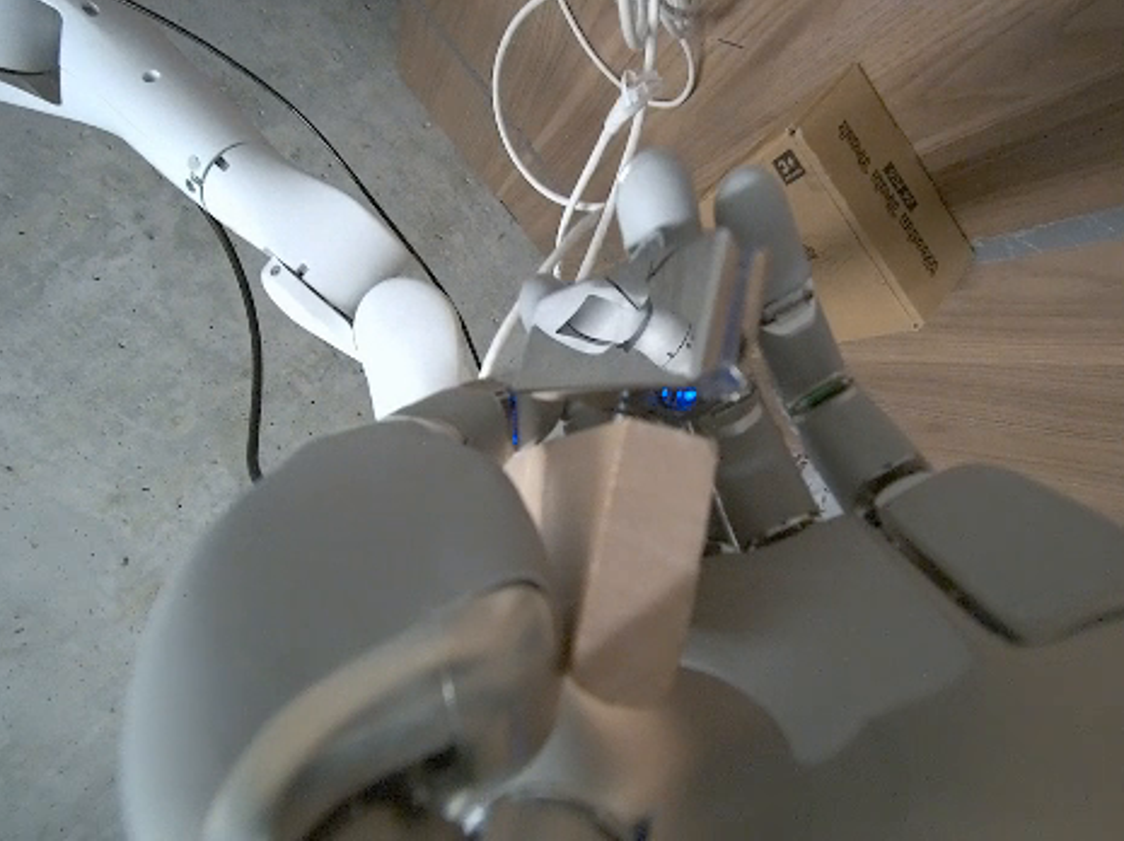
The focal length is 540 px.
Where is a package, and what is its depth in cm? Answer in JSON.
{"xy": [888, 247], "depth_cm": 33.8}
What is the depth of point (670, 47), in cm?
42.1
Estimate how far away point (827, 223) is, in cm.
34.7
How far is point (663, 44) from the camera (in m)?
0.426
